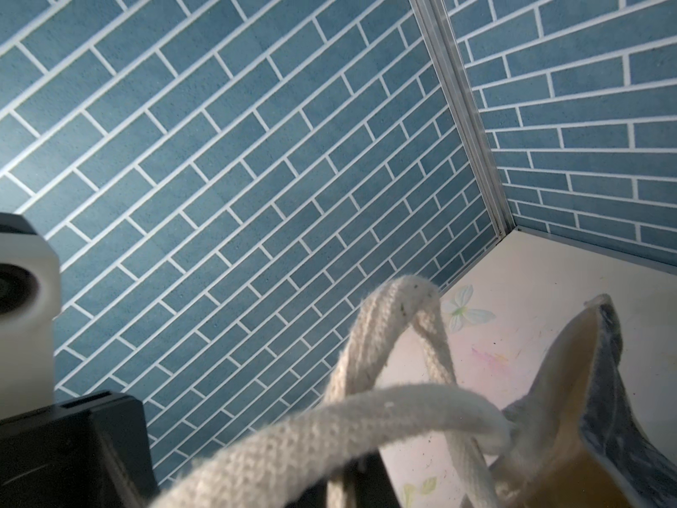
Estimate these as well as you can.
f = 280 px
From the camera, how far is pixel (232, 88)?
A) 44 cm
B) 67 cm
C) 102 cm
A
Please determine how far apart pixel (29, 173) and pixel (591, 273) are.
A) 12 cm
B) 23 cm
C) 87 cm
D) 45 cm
C
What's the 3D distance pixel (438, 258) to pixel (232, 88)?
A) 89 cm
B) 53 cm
B
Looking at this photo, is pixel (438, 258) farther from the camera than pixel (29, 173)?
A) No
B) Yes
B
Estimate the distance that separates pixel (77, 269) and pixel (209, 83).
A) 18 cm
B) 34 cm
B
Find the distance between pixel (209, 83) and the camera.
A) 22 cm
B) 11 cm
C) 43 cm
C
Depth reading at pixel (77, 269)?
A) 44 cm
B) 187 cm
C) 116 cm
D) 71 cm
A
